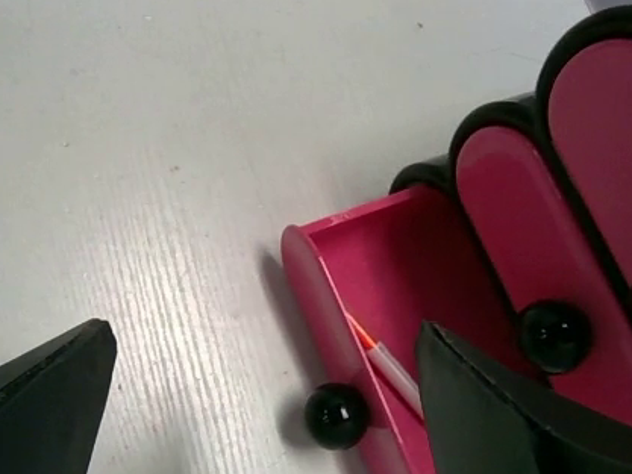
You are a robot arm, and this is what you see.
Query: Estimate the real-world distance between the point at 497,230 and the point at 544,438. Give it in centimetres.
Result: 19.3 centimetres.
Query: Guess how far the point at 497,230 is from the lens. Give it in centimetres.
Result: 26.4 centimetres.
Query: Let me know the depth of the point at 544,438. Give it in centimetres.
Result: 8.0 centimetres.
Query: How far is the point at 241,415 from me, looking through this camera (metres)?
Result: 0.275 metres.
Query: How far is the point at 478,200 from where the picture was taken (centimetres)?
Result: 26.9 centimetres.
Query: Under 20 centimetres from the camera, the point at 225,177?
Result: Nope.
